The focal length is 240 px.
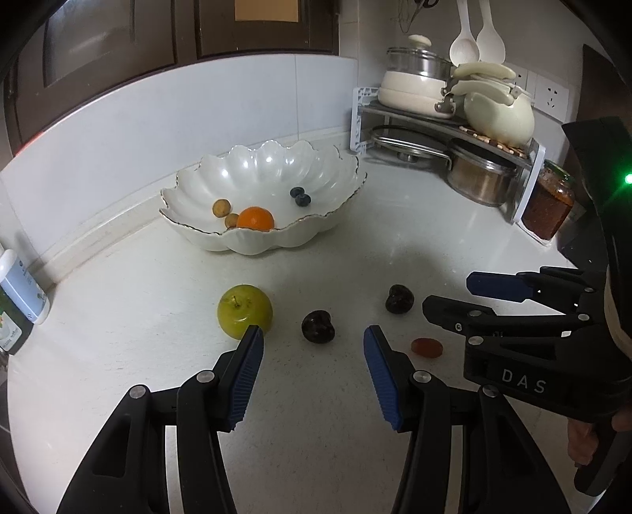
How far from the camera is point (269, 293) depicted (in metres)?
0.251

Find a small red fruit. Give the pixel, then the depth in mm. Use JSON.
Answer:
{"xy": [427, 348], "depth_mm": 189}

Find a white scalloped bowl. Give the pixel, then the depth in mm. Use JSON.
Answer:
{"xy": [252, 240], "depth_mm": 229}

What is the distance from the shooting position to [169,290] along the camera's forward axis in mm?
253

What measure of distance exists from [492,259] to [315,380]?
0.969 feet

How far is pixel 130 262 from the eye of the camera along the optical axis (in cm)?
28.8

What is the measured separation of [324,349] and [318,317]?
3.0cm

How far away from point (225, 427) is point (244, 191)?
38.8 centimetres

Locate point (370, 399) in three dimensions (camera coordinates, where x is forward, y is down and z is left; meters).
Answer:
(0.171, 0.104, -0.046)

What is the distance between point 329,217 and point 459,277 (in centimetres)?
17.6

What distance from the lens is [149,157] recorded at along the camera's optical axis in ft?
1.008

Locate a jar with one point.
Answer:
[546, 210]

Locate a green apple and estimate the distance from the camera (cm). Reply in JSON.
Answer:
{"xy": [245, 311], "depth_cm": 18.7}

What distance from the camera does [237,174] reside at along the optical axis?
0.396 metres

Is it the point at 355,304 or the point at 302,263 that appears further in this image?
the point at 302,263

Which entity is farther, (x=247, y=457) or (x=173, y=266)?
(x=173, y=266)

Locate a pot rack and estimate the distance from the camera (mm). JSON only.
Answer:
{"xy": [454, 130], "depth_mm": 336}

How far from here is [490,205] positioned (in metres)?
0.388

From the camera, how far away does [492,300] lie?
0.233 meters

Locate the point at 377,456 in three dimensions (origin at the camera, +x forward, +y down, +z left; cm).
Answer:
(13.7, 14.0, -4.8)

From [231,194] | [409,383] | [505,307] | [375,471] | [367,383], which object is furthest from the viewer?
[231,194]

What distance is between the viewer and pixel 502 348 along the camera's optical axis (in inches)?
2.77
